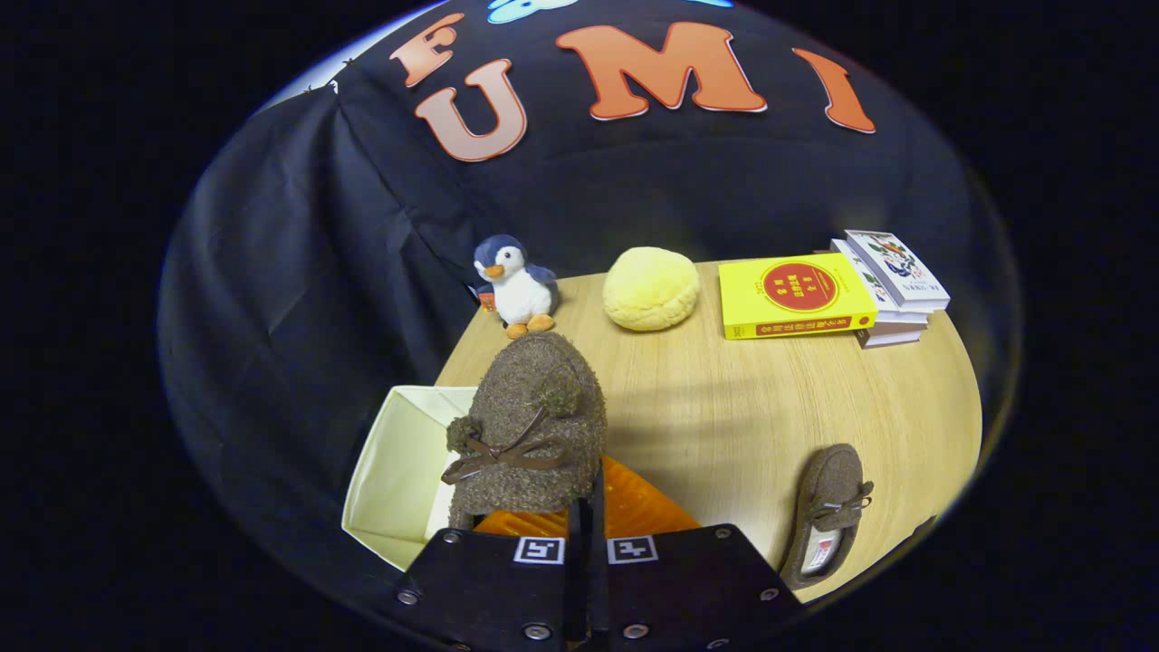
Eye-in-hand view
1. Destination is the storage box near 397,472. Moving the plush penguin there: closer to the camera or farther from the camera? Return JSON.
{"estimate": "closer"}
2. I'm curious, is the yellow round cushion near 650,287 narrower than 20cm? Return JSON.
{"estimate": true}
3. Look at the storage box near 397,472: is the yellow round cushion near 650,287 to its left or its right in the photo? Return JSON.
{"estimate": "right"}
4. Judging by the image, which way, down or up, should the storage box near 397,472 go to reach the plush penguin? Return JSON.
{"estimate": "up"}
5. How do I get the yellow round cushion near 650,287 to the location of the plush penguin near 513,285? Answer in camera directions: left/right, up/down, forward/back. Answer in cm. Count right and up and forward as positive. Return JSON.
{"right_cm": -24.1, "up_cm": 2.7, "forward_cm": 11.1}
